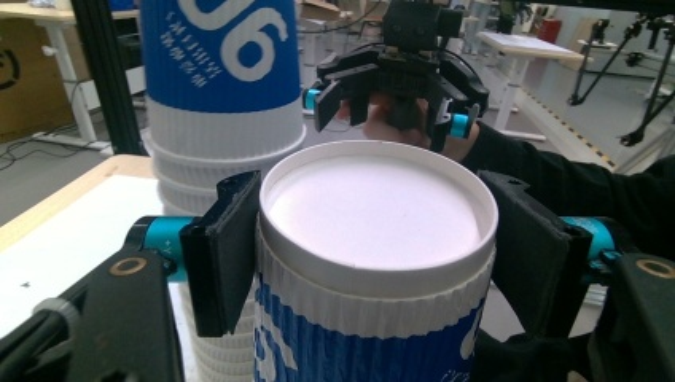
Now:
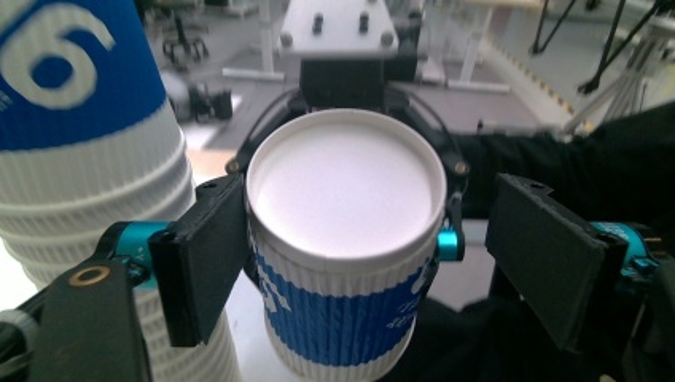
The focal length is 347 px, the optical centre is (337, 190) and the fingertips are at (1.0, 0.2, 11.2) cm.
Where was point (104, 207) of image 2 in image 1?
[238, 168]
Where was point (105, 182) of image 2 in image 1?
[242, 149]
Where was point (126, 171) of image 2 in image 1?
[259, 144]
